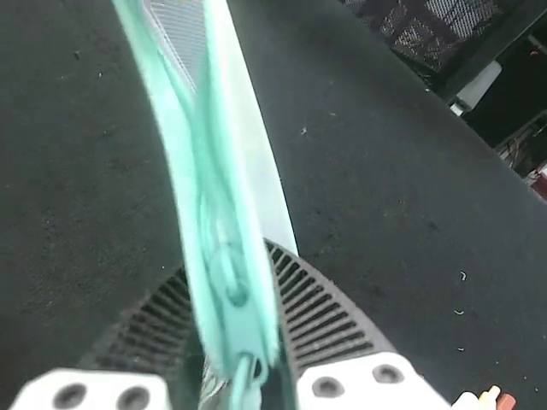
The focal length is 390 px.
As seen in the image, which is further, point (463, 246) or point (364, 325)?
point (463, 246)

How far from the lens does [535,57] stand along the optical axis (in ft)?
4.32

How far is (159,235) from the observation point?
0.27 meters

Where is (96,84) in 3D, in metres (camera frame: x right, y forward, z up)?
(-0.140, 0.314, 0.093)

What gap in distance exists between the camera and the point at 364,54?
443 millimetres

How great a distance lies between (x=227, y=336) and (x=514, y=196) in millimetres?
407

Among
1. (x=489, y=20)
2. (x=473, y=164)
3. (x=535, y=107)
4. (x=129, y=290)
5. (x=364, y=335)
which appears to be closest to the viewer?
(x=364, y=335)

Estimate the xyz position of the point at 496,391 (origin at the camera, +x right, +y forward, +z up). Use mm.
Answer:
(170, 290, -144)

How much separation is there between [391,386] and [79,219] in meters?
0.24

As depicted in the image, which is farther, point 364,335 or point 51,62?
point 51,62

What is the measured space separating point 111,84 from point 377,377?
1.028 feet

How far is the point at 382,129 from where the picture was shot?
0.39m

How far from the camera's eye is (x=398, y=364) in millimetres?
78

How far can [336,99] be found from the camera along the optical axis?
1.291ft

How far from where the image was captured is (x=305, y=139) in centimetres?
35.5

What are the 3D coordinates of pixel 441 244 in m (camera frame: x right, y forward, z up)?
(0.152, 0.345, -0.039)

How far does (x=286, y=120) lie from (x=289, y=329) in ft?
0.95

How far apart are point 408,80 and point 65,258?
390 millimetres

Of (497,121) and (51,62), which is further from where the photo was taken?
(497,121)

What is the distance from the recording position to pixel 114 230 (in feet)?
0.87

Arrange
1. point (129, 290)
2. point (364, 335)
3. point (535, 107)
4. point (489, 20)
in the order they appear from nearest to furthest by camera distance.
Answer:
point (364, 335) → point (129, 290) → point (489, 20) → point (535, 107)

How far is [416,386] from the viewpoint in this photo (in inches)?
2.98
